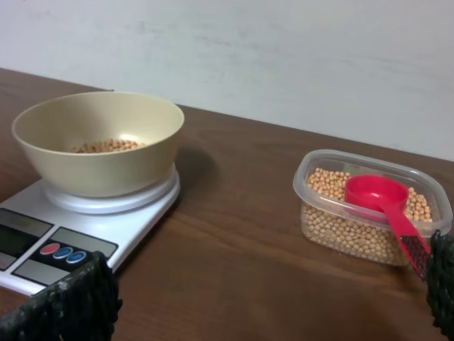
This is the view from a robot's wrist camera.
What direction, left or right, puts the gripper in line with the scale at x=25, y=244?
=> left
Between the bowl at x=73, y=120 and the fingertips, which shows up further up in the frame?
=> the bowl at x=73, y=120
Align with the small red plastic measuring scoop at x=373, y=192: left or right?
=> right
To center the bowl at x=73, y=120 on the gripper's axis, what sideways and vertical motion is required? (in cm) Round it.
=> 23 cm left, 4 cm down
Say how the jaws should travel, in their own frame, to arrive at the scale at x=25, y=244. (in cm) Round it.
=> 21 cm left, 11 cm down, 16 cm forward
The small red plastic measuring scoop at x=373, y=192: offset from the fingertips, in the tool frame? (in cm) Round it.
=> 12 cm right, 10 cm down, 23 cm forward
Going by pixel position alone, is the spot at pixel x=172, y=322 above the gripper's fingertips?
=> no
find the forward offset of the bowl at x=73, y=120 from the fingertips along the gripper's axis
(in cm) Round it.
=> 30 cm
